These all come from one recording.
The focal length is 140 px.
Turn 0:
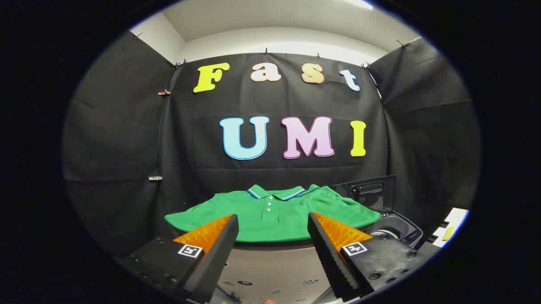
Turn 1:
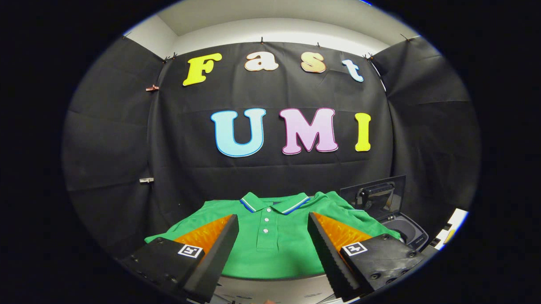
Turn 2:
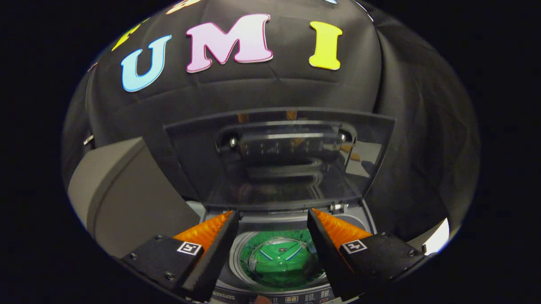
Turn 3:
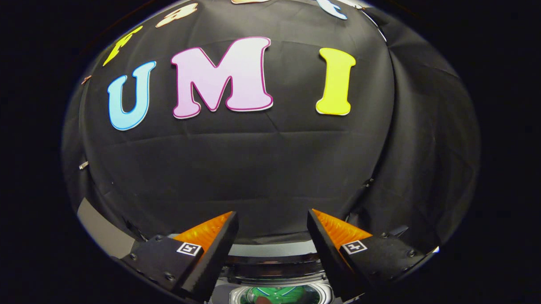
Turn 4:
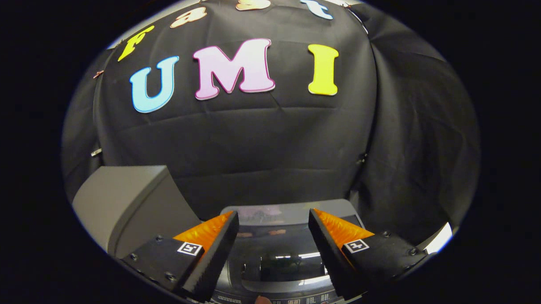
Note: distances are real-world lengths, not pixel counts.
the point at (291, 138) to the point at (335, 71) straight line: 43.3 cm
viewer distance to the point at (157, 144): 59.8 cm
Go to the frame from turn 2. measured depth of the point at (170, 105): 50.3 cm
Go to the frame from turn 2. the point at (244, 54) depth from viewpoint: 42.5 cm
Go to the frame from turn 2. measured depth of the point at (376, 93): 54.4 cm
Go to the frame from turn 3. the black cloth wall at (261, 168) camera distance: 54.1 cm
